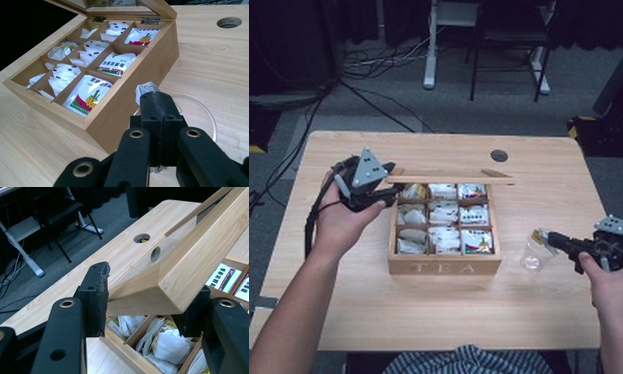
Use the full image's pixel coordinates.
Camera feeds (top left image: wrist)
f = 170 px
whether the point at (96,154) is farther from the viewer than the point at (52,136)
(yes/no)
No.
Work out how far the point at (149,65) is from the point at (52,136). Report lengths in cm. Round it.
20
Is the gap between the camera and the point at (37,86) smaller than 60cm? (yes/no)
Yes.
